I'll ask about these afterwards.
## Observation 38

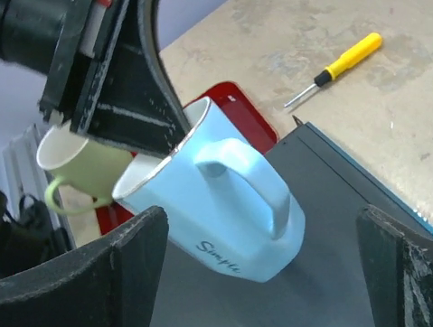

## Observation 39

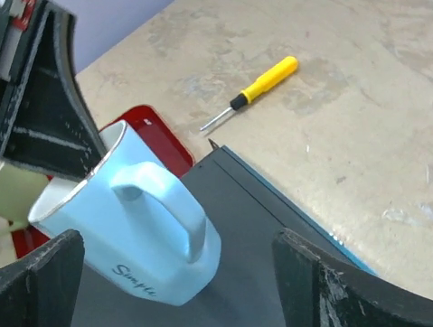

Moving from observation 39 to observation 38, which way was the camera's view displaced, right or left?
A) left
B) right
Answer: A) left
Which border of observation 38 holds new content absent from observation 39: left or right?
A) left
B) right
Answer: A) left
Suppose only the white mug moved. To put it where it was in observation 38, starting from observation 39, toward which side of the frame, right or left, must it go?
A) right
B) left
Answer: A) right
